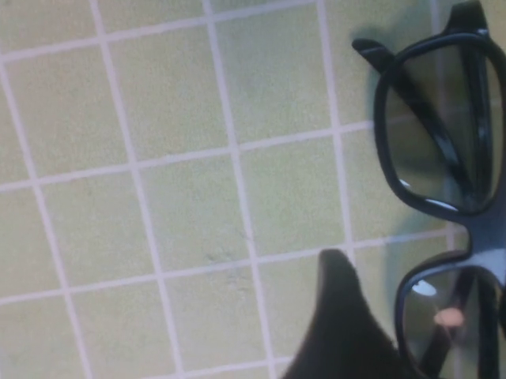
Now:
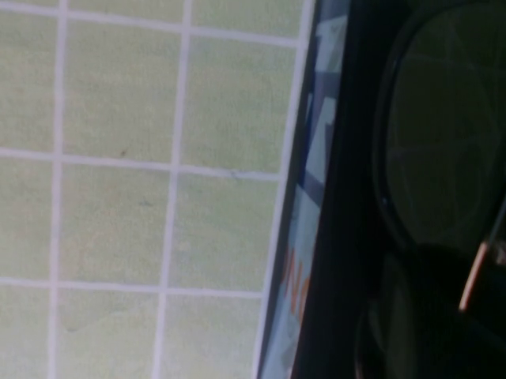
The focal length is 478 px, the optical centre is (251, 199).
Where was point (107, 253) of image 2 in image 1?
out of view
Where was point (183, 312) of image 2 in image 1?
out of view
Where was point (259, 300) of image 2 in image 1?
out of view
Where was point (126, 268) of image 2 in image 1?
out of view
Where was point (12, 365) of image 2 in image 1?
out of view
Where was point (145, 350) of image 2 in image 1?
out of view
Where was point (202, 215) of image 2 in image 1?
out of view
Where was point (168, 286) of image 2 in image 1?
out of view
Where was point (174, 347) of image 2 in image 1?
out of view
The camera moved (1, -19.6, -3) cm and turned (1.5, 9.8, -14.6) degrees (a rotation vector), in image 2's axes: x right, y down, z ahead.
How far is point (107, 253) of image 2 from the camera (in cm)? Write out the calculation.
Match in image 1: out of view, so can't triangulate
Depth by eye: about 17.5 cm
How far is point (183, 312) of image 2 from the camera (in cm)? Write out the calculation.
Match in image 1: out of view, so can't triangulate
Depth by eye: about 18.5 cm
